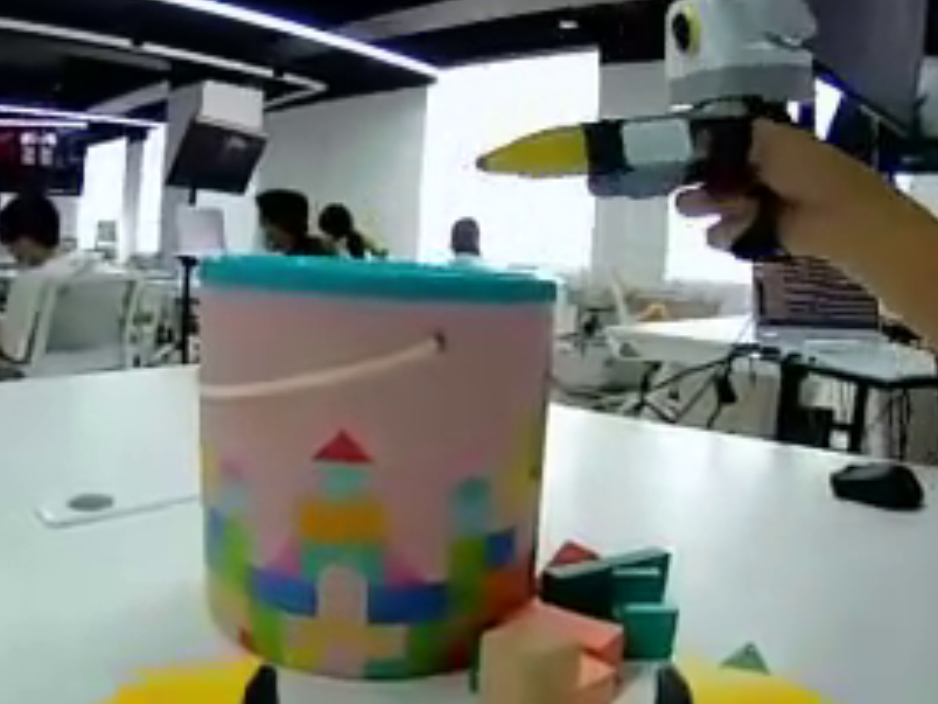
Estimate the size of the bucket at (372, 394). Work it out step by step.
Real size ≈ 17.0 cm
Opposite edges: (203, 460), (539, 478)
Size in pixels = √((539 - 203)² + (478 - 460)²) = 336 px
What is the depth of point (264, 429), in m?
0.334
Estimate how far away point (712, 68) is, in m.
0.350
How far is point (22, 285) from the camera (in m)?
2.236
